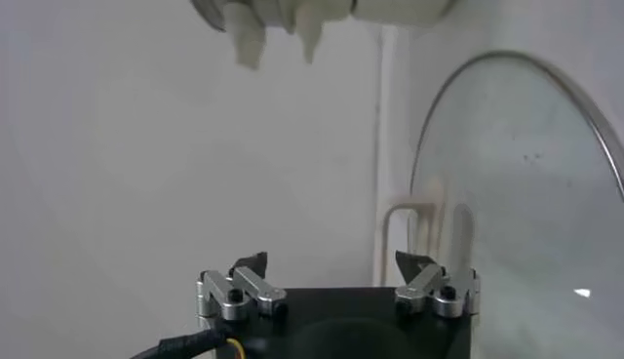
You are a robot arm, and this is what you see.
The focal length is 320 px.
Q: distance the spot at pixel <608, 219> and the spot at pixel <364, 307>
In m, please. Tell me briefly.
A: Around 0.115 metres, point to point.
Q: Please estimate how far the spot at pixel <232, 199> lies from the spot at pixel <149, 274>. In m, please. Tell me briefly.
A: It's about 0.255 metres.
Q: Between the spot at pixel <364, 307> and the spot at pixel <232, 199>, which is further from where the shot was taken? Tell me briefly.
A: I'd go with the spot at pixel <232, 199>.
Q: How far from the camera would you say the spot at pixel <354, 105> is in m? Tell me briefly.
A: Its depth is about 0.638 metres.
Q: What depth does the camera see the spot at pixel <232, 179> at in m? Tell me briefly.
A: 0.667 metres, roughly.
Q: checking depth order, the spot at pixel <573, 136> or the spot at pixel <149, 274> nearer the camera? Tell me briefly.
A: Looks like the spot at pixel <573, 136>.
